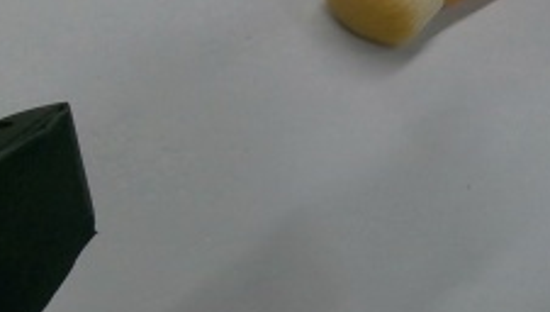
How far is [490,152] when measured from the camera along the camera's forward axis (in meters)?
0.157

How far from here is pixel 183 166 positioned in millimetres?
158

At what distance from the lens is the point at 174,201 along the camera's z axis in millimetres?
154

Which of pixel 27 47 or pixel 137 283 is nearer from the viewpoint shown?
pixel 137 283

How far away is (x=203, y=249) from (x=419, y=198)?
0.064 metres

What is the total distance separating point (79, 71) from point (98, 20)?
2.0 centimetres

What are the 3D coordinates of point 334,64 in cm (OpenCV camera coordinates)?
(2.0, -3.0, 17.2)

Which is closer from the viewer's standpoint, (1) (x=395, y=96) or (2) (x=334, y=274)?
(2) (x=334, y=274)

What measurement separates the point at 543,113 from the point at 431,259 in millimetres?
62

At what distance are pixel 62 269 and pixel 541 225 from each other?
12.7 cm

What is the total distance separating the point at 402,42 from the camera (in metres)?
0.167

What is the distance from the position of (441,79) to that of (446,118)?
1.4cm

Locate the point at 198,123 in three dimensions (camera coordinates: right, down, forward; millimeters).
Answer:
(-23, -10, 164)

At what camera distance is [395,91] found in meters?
0.167

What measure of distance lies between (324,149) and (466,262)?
0.171ft

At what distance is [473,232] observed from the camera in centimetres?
14.7

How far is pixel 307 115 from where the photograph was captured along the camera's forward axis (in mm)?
164

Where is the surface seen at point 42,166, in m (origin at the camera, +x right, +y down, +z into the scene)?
(-0.033, 0.002, 0.079)

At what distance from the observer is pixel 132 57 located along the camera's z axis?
175 mm

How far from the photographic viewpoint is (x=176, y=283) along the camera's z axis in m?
0.144

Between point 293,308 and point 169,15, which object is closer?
point 293,308
